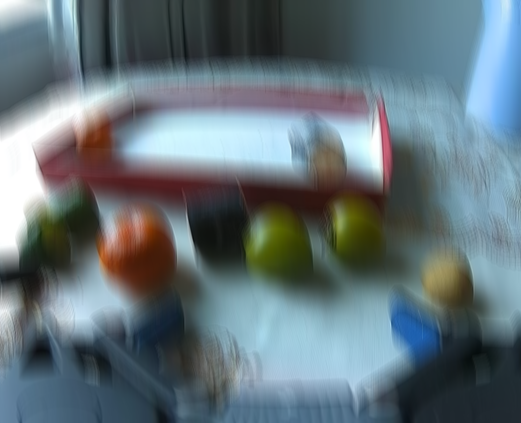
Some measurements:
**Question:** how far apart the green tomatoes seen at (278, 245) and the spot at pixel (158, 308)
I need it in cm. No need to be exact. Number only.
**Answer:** 7

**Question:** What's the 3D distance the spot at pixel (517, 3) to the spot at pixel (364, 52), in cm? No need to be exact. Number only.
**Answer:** 87

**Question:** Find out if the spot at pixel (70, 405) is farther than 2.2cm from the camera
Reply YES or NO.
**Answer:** YES

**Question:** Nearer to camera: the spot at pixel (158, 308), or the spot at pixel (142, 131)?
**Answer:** spot at pixel (158, 308)

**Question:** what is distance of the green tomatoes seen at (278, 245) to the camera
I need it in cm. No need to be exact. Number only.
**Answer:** 16

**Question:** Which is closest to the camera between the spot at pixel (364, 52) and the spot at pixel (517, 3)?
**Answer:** spot at pixel (517, 3)

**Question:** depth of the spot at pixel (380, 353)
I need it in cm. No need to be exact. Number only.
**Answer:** 13

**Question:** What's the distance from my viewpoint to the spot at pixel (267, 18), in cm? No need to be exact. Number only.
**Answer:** 120

